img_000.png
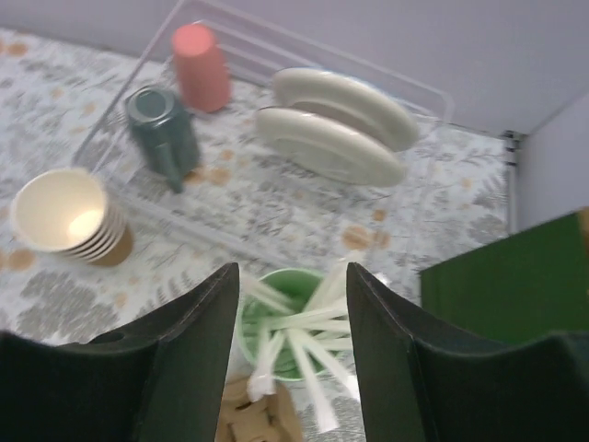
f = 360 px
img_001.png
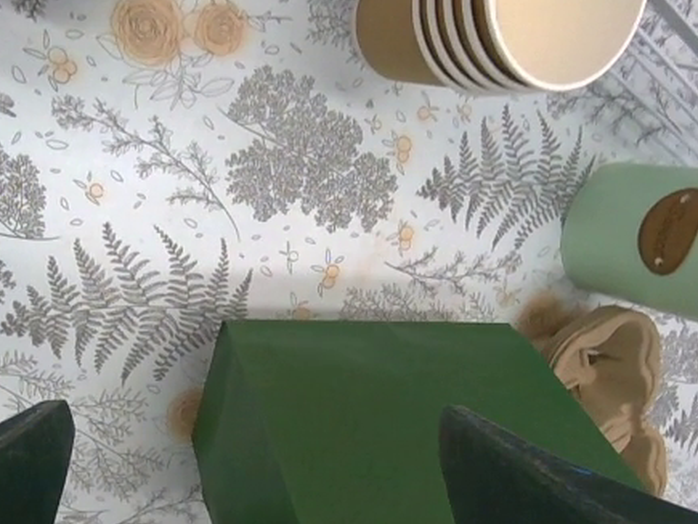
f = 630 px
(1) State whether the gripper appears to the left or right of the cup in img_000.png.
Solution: right
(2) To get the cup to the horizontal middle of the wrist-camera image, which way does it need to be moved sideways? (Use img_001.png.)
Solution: left
